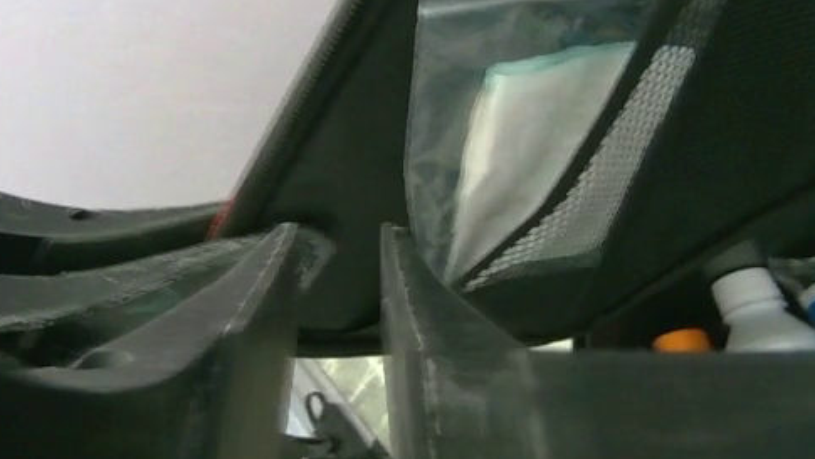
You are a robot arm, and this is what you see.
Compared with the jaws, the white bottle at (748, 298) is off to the right.
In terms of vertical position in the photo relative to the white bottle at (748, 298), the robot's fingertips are further up.
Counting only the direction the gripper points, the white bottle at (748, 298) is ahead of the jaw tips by 7 cm.
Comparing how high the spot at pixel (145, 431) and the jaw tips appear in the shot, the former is lower.
